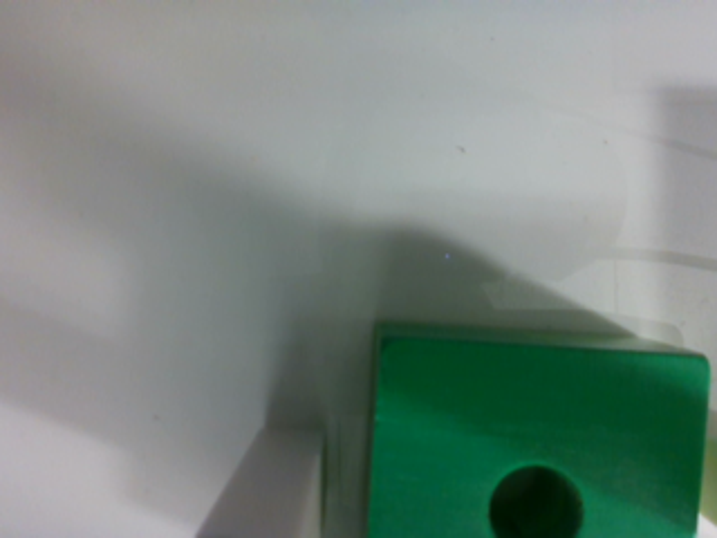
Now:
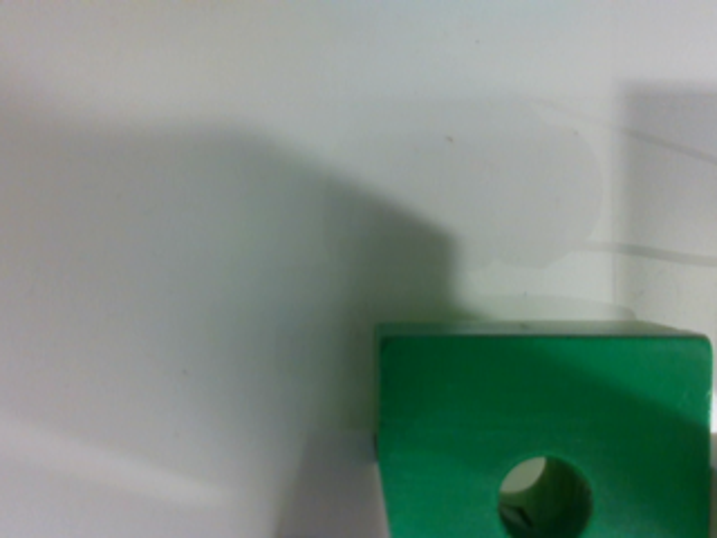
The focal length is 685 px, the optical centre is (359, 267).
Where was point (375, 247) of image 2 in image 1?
[378, 257]
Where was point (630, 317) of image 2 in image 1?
[663, 332]
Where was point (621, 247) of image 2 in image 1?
[653, 255]
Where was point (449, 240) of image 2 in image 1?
[460, 249]
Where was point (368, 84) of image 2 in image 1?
[369, 75]
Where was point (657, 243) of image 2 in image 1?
[692, 250]
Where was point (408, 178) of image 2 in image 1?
[414, 180]
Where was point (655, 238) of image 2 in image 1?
[689, 245]
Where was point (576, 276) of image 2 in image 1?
[603, 288]
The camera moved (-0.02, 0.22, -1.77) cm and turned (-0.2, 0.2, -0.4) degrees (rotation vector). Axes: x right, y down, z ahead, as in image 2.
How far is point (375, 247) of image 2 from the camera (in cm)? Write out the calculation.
In image 1: (378, 257)
Lens distortion: small
Without the rotation = (378, 257) rotated by (0.2, -0.2, 0.4) degrees = (376, 255)
Shift in y = 255 - 247 = 8 px, too small to triangulate
Depth ≈ 17.6 cm
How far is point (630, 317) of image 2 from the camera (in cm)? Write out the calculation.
In image 1: (663, 332)
Lens distortion: small
Without the rotation = (663, 332) rotated by (0.2, -0.2, 0.4) degrees = (660, 332)
Shift in x = 660 - 630 = 30 px
Pixels from centre = 660 - 359 = 301 px
Depth = (focal length · move right - pixels from centre · move ahead) / shift = (685 · (-0.02) - 301 · (-1.77)) / 30 = (-13.7 - (-532.77)) / 30 = 519.07 / 30 = 17.3 cm
